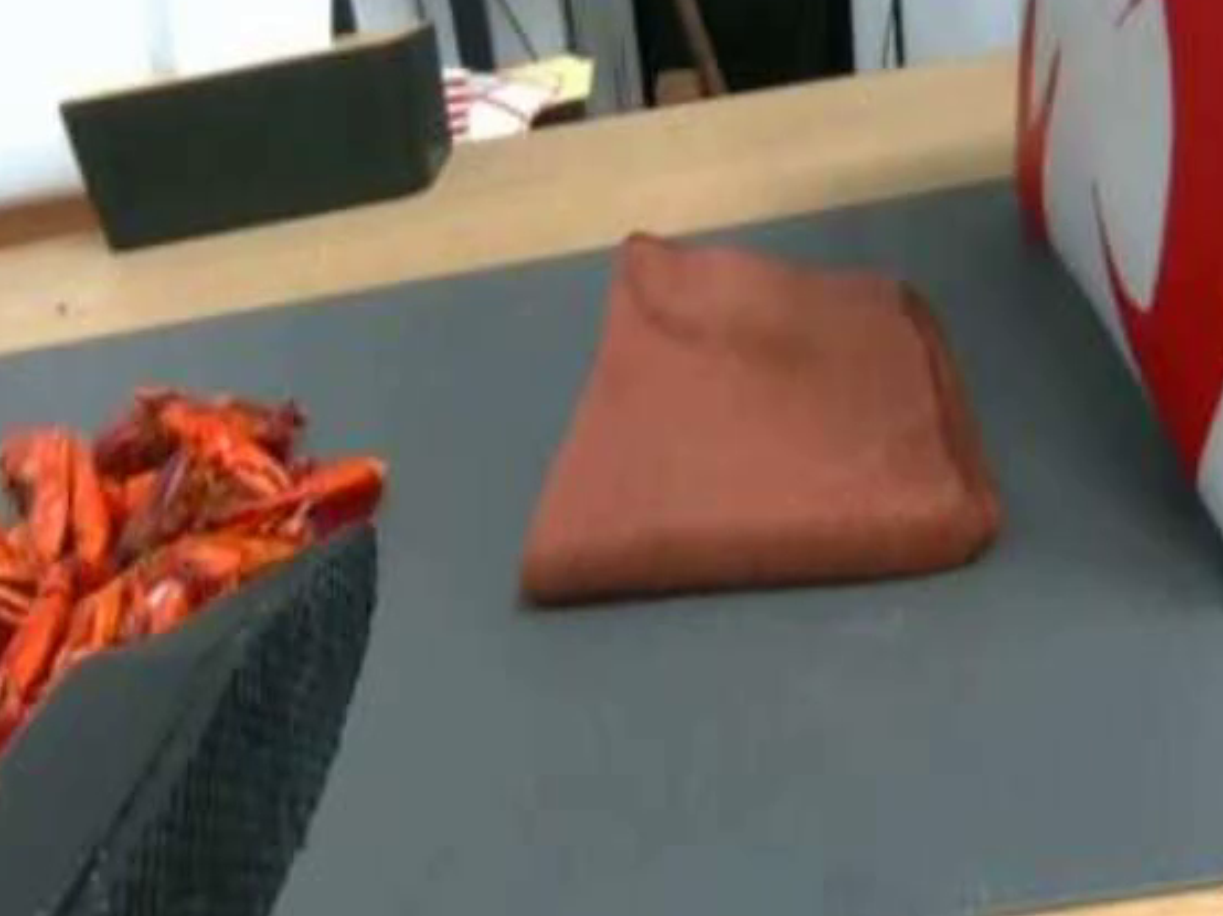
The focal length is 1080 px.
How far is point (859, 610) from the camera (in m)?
0.32
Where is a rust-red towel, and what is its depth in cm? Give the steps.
Pixel: (771, 429)
Edges: (573, 421), (960, 390)
Apparent span = √((960 − 573)² + (421 − 390)²) = 388 px
Real span ≈ 13.8 cm
Distance = focal length × real span ÷ apparent span = 1080 × 13.8 ÷ 388 = 38.4 cm
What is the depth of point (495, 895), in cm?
26.3
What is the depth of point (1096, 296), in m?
0.42
